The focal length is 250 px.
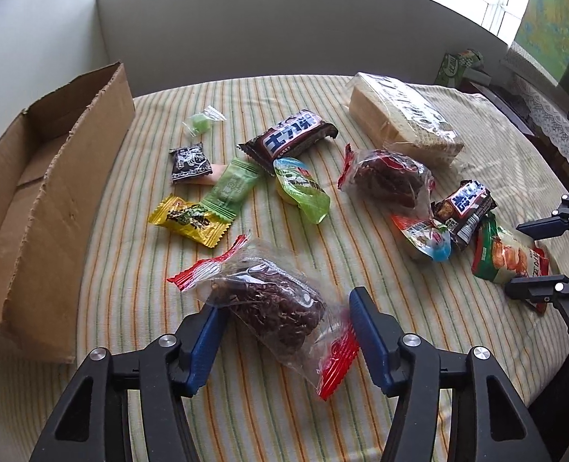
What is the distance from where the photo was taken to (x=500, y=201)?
0.590ft

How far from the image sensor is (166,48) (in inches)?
19.03

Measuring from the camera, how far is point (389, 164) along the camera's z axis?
145 mm

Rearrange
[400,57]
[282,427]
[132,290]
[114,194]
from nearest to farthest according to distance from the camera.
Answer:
[282,427] → [132,290] → [114,194] → [400,57]

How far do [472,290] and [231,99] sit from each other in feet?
0.895

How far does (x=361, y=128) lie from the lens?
0.714 ft

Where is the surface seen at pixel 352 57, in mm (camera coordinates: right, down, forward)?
(208, -538, 624)

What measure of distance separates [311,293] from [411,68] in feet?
3.086

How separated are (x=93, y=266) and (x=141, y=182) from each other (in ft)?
0.239

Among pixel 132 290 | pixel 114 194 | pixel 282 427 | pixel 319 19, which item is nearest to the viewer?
pixel 282 427

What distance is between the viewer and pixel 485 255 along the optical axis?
13.7 cm

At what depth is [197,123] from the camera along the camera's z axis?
7.65 inches

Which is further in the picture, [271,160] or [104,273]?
[271,160]

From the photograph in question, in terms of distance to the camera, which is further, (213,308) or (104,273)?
(104,273)

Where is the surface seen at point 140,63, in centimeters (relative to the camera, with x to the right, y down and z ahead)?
(-39.9, -45.5, 49.2)

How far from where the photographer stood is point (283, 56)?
59.3 cm

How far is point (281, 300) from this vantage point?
0.297ft

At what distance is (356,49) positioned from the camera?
600mm

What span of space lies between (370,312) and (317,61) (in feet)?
2.496

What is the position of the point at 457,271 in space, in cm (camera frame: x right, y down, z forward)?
(11.6, 2.8, 13.9)

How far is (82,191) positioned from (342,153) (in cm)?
19.7

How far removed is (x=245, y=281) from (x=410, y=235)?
0.320ft

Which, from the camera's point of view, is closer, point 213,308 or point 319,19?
point 213,308
